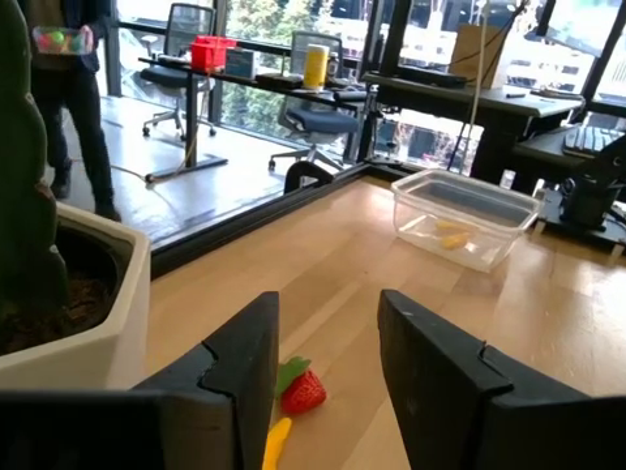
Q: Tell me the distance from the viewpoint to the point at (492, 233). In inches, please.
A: Roughly 19.5 inches
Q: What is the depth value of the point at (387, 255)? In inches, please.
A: Roughly 21.3 inches
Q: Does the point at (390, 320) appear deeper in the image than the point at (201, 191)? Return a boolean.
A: False
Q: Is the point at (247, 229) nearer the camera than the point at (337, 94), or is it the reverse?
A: The point at (247, 229)
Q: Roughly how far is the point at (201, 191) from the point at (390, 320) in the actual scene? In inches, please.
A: Roughly 118.7 inches
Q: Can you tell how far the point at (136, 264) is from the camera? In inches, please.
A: Roughly 6.7 inches
